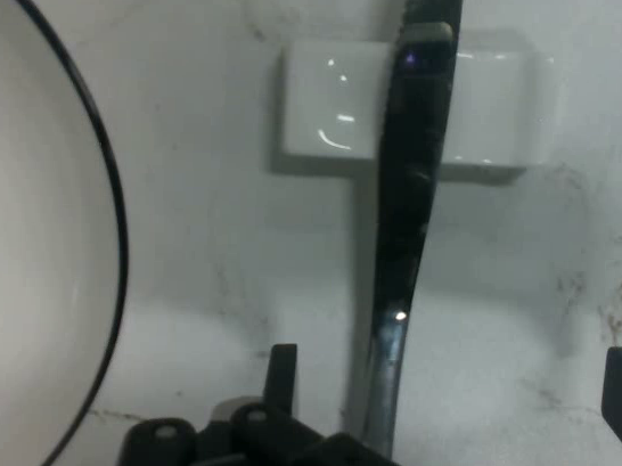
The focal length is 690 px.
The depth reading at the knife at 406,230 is 200 millimeters.
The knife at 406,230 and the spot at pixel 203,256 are 63 millimeters apart.
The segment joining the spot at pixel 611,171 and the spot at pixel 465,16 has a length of 64 millimeters.
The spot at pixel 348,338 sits 216 millimeters from the camera.
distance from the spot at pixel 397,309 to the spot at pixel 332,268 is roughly 24 millimeters
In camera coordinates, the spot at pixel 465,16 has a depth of 201 millimeters.
